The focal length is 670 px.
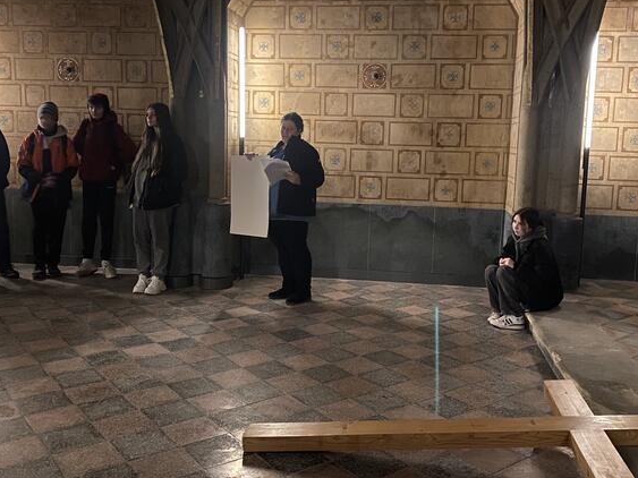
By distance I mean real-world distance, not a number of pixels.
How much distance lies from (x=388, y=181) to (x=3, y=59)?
15.2 ft

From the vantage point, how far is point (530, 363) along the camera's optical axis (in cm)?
482

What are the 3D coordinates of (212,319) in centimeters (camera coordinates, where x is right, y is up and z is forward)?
(-91, -70, 578)

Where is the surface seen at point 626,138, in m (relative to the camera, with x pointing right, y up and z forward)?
(3.32, 1.08, 7.10)

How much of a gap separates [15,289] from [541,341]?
494 cm

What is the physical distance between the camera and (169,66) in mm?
6704

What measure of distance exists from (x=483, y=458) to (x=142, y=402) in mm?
2000

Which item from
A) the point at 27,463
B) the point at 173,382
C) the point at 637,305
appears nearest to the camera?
the point at 27,463

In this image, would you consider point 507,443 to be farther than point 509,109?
No

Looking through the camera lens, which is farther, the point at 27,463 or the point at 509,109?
the point at 509,109

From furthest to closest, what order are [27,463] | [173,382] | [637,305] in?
[637,305] > [173,382] > [27,463]

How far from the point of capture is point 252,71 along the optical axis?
7.40 metres

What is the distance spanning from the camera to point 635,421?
132 inches

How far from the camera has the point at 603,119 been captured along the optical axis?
7.09 metres

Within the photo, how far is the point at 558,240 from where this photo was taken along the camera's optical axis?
21.3ft

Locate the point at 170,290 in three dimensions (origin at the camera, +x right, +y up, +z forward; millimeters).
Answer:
(-1498, -519, 6801)

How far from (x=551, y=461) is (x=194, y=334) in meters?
2.97

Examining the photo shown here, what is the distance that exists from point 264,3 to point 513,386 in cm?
496

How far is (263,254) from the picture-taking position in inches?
298

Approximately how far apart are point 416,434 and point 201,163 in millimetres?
4327

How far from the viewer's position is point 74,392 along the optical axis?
164 inches

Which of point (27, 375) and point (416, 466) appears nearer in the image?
point (416, 466)

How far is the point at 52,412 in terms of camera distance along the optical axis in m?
3.88
